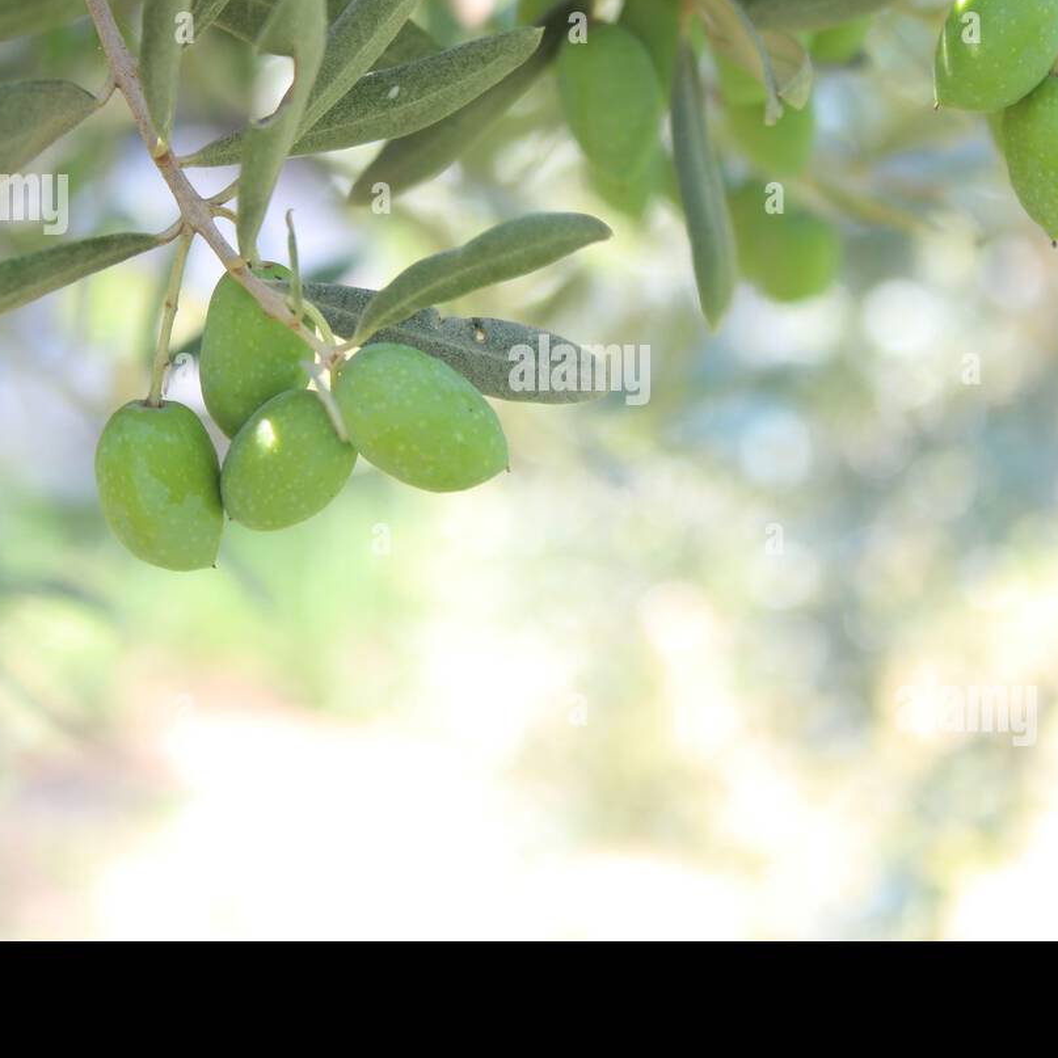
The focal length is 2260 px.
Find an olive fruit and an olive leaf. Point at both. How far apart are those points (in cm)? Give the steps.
Olive fruit: at (420, 418), depth ≈ 27.4 cm
Olive leaf: at (397, 98), depth ≈ 29.5 cm
Gap across the image ≈ 4.2 cm
Depth gap = 29.5 − 27.4 = 2.1 cm
Straight-line distance = √(gap across the image² + depth gap²) = √(4.2² + 2.1²) = 4.7 cm
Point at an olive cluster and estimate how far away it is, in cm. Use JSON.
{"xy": [282, 435], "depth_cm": 27.4}
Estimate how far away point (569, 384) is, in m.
0.29
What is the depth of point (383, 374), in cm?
27.7
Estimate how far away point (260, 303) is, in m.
0.28
